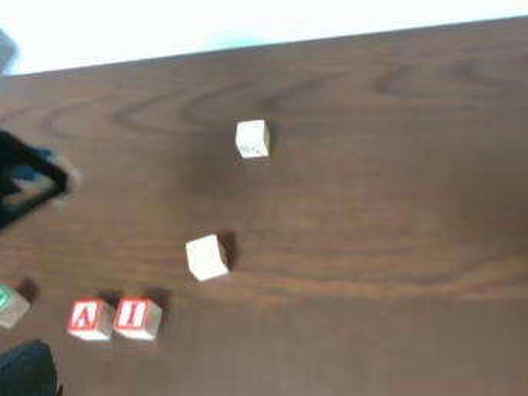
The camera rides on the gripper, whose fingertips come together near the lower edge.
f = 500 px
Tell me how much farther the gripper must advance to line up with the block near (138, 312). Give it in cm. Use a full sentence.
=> For the fingertips to be even with the block near (138, 312), the arm must advance 29.8 cm.
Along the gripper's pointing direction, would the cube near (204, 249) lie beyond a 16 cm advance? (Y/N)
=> Y
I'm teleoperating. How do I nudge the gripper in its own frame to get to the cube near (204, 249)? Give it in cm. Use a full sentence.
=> Using the gripper's own axes, the move from the fingertips to the cube near (204, 249) is 8.4 cm left, 17.6 cm down and 34.2 cm forward.
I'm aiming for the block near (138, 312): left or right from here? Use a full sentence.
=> From the hand's current position, the block near (138, 312) is to the left.
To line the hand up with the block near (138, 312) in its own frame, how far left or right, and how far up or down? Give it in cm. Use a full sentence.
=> To center the block near (138, 312) on the tool axis, the gripper moves 14.1 cm left and 21.8 cm down.
